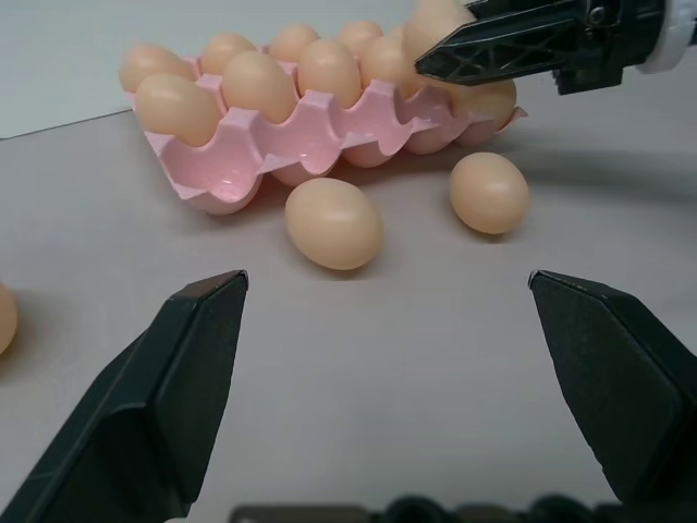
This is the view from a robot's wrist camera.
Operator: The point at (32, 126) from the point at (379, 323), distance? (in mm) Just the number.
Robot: 266
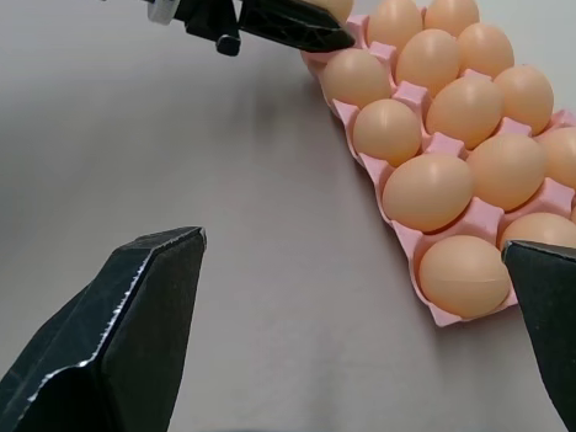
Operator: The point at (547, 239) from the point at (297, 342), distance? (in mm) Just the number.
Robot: 129
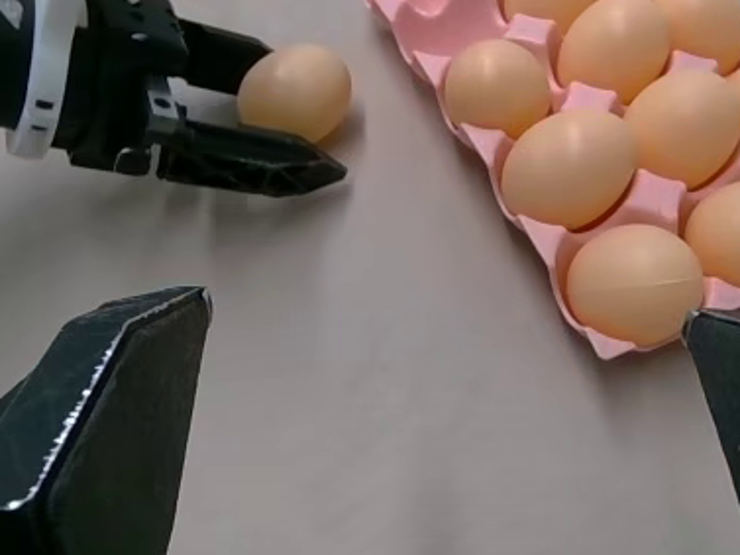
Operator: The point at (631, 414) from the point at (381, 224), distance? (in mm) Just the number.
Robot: 118
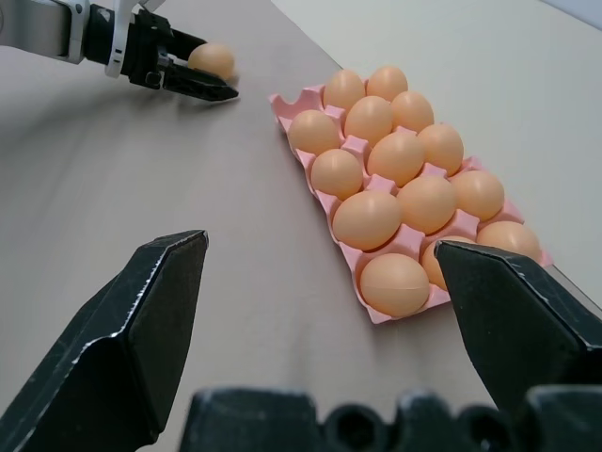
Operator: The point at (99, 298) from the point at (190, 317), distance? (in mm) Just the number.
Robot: 27
